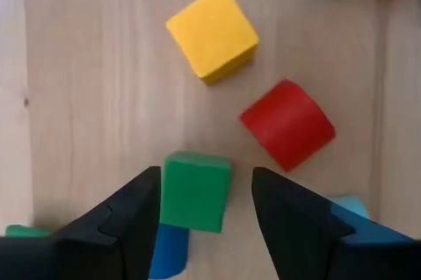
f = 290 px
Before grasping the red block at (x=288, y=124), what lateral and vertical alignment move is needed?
Move 3.8 centimeters right and 1.6 centimeters up to align with the red block at (x=288, y=124).

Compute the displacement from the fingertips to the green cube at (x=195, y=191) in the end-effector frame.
That's 0.3 centimeters left, 1.1 centimeters down and 1.2 centimeters forward.

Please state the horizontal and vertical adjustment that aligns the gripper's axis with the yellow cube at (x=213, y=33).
0.4 centimeters right and 5.4 centimeters up, then it's aligned.

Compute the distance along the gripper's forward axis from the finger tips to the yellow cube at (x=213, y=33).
Still 3.0 centimeters.

